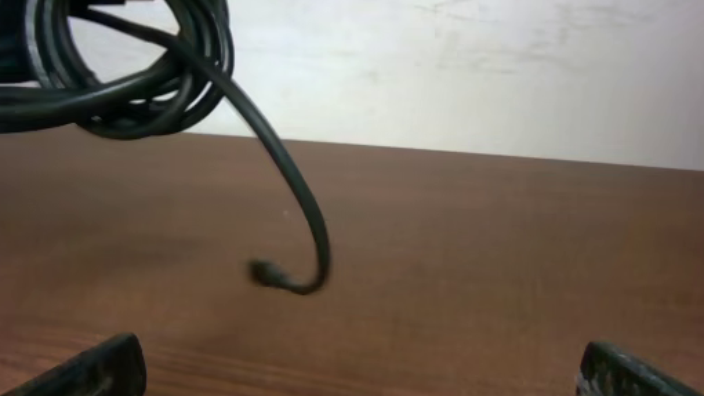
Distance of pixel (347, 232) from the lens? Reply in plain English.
Pixel (347, 232) lies at roughly 0.445 m from the camera.
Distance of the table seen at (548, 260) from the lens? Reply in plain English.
The table seen at (548, 260) lies at roughly 0.406 m from the camera.
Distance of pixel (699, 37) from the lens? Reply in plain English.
Pixel (699, 37) lies at roughly 0.502 m from the camera.
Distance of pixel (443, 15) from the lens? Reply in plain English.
Pixel (443, 15) lies at roughly 0.536 m from the camera.
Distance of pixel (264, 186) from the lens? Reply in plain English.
Pixel (264, 186) lies at roughly 0.526 m from the camera.
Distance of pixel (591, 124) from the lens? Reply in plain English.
Pixel (591, 124) lies at roughly 0.569 m from the camera.
